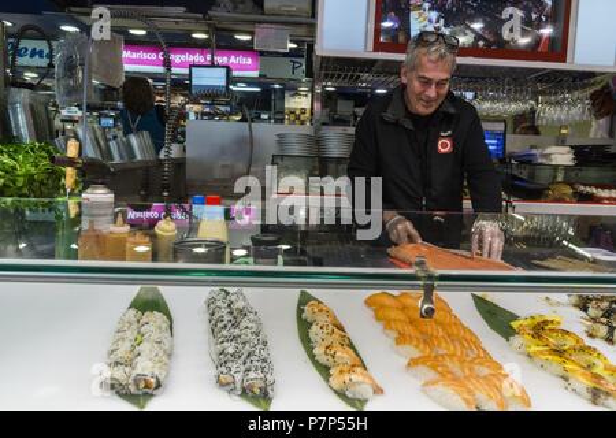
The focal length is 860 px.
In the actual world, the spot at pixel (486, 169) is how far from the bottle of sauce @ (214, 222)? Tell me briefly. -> Somewhere around 1.35 m.
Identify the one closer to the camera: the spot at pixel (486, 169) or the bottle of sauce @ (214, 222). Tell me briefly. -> The bottle of sauce @ (214, 222) is nearer the lens.
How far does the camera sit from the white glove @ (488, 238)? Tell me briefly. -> Roughly 2.40 m from the viewpoint.
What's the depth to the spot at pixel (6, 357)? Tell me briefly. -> Close to 2.08 m.
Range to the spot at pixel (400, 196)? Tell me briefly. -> Roughly 3.37 m.
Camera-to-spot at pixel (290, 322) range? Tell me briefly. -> Close to 2.30 m.
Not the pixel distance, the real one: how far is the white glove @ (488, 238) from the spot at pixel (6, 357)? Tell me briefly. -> Around 1.30 m, point to point.
